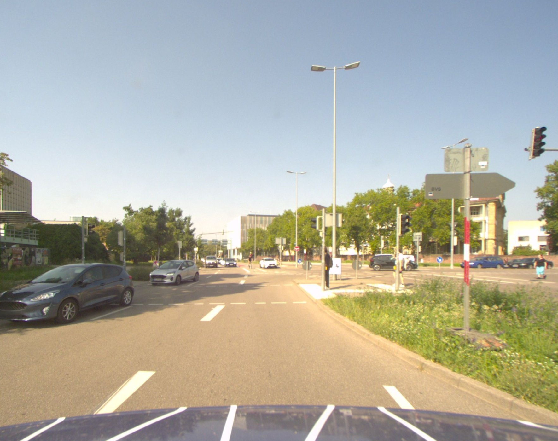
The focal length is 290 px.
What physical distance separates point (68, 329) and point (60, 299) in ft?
2.50

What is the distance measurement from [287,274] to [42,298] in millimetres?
21262

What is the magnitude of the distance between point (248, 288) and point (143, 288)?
589cm

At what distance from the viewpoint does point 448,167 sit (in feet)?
14.9

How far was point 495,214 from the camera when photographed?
77.0 metres

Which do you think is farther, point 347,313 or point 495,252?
point 495,252

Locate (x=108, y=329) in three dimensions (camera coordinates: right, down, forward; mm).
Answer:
(-4097, 2593, 6049)

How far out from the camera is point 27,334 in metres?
5.48

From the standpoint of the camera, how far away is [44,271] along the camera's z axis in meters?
18.5

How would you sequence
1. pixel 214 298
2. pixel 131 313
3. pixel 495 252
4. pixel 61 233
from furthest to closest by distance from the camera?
pixel 495 252
pixel 61 233
pixel 214 298
pixel 131 313

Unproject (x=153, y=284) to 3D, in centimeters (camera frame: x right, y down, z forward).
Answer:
(-729, 368, 1530)

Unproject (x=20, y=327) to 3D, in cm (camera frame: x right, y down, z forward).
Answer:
(-652, 265, 600)

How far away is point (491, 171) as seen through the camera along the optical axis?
14.9 feet

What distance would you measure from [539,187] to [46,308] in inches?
3518

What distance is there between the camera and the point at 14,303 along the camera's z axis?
5.40 meters

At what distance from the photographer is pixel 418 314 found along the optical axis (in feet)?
19.9

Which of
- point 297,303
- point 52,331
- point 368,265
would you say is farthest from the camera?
point 368,265

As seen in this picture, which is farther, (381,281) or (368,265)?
(368,265)

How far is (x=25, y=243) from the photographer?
19.3 m

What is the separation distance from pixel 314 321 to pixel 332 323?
0.49m

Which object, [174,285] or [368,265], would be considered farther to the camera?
[368,265]

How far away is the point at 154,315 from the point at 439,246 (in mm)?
84185

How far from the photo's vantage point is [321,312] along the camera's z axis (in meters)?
8.12
